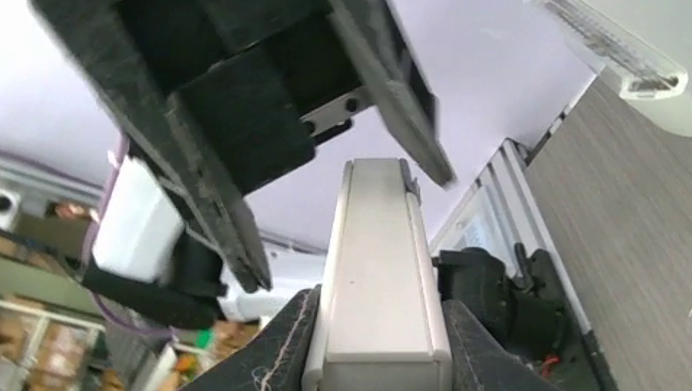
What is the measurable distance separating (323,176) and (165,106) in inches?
25.58

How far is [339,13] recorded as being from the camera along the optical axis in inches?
8.40

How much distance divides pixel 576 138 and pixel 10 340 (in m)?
4.189

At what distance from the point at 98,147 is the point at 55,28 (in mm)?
662

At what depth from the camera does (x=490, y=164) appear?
2.845 ft

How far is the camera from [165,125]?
20.8 cm

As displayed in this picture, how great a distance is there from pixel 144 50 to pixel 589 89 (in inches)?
23.21

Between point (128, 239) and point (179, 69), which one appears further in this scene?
point (128, 239)

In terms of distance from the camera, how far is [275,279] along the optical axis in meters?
0.555

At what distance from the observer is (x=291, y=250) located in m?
0.930

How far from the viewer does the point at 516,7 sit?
73.6 centimetres

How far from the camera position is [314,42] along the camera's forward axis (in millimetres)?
254

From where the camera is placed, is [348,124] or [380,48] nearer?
[380,48]

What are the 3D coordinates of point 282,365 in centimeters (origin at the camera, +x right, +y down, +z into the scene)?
(-1.0, 2.7, 9.9)

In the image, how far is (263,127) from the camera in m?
0.252

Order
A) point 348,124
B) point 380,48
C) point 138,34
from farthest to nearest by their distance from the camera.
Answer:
point 348,124, point 138,34, point 380,48

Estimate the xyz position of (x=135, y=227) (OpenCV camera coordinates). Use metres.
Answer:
(-0.153, 0.024, 0.473)

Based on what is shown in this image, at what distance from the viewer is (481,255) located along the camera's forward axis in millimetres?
575

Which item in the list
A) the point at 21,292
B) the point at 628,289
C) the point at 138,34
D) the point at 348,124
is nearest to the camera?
the point at 138,34

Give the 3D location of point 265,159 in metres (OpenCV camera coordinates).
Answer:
(-0.032, -0.014, 0.257)

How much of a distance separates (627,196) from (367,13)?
18.47 inches

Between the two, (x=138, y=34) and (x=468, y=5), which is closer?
(x=138, y=34)

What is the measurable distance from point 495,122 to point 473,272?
0.331 metres
